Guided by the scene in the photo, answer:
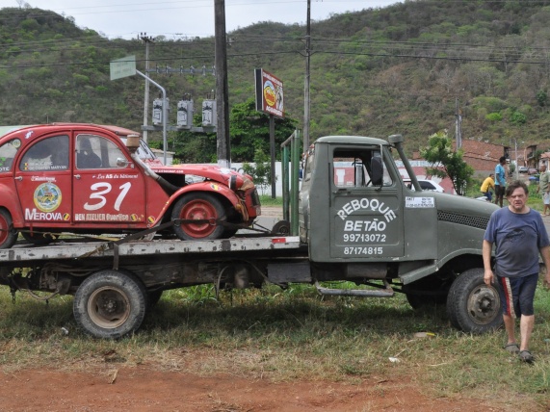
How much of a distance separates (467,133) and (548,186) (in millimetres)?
43879

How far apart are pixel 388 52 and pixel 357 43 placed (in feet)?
15.1

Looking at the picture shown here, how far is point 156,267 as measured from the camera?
7246 mm

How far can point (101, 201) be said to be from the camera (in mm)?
7074

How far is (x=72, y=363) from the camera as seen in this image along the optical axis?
20.6 feet

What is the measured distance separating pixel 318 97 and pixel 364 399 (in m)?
60.5

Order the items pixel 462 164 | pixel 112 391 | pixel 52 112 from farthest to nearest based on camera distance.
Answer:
pixel 52 112 > pixel 462 164 > pixel 112 391

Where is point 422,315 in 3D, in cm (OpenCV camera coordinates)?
(180, 133, 790)

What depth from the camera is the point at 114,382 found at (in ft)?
18.5

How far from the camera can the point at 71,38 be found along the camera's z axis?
68735mm

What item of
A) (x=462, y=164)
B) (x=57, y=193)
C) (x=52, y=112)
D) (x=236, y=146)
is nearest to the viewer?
(x=57, y=193)

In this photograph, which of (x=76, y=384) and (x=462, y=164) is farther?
(x=462, y=164)

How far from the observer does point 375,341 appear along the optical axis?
22.1 feet

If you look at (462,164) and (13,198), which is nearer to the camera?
(13,198)

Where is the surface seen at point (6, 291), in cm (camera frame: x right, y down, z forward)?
(-381, 121, 934)

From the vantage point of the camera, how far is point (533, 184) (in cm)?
4354

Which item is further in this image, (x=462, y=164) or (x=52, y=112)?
(x=52, y=112)

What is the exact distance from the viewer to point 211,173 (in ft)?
23.4

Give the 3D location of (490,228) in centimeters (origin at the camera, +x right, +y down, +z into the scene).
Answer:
(204, 21, 609)

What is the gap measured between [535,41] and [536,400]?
7987 cm

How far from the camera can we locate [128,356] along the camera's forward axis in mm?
6326

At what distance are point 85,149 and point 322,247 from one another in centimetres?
279

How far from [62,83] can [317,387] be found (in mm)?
57839
